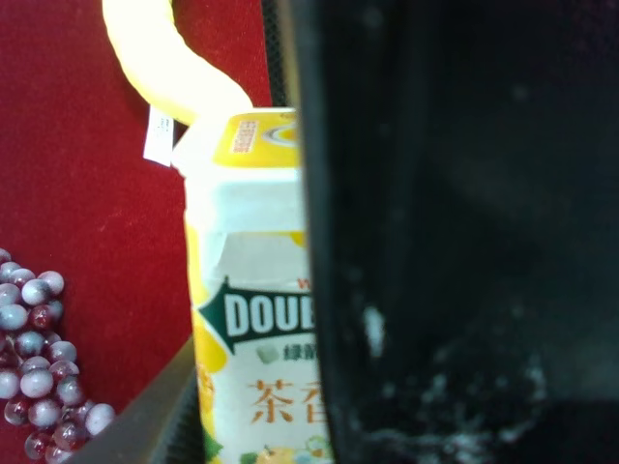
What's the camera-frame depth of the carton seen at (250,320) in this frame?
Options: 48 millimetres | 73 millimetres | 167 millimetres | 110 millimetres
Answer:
73 millimetres
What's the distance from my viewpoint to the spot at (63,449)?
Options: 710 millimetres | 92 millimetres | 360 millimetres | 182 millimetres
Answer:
360 millimetres
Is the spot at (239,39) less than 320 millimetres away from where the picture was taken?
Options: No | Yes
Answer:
No
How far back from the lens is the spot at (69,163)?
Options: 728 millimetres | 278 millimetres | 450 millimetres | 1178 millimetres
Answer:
450 millimetres
